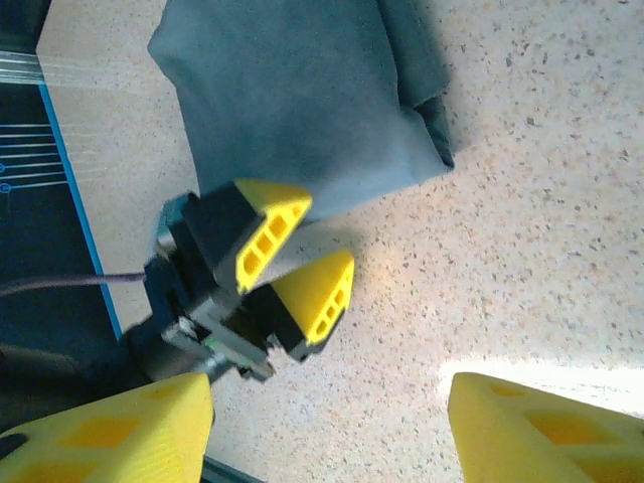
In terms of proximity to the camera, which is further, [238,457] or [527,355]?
[238,457]

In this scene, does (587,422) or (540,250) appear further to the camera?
(540,250)

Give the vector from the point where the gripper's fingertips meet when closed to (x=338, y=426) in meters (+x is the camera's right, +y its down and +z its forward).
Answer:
(0.012, 0.123, 0.249)

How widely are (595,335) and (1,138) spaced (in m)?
0.887

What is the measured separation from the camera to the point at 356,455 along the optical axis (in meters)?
0.334

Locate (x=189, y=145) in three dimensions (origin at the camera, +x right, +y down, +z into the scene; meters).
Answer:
(-0.125, -0.094, 0.368)

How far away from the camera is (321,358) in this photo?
0.337m

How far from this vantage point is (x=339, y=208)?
0.266 metres

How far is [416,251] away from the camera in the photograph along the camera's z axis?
25.0cm

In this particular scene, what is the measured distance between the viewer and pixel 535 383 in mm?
217

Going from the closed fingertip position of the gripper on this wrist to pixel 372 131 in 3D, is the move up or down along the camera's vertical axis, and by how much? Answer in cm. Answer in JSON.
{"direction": "up", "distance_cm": 9.7}

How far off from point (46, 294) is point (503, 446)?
82.3 cm

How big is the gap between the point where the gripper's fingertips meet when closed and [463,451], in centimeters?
3.2

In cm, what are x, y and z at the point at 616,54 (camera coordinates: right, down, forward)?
(12.3, -8.0, 16.3)

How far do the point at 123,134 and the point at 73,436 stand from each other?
1.715 feet

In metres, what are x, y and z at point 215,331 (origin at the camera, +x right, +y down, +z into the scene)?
(-0.052, 0.042, 0.191)

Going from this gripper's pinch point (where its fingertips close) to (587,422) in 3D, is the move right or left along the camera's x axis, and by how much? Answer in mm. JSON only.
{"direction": "right", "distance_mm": 44}

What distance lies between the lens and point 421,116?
198 millimetres

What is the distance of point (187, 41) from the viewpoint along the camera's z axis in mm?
318

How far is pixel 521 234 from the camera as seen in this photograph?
205 mm

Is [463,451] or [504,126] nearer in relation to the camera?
[463,451]

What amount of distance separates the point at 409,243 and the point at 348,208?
47 millimetres

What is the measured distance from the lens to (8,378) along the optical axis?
16.0cm

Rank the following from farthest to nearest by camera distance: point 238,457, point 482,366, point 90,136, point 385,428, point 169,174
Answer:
1. point 90,136
2. point 238,457
3. point 169,174
4. point 385,428
5. point 482,366

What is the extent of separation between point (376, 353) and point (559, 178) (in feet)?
0.560

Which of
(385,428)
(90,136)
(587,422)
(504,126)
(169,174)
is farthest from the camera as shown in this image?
(90,136)

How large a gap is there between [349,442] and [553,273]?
0.747ft
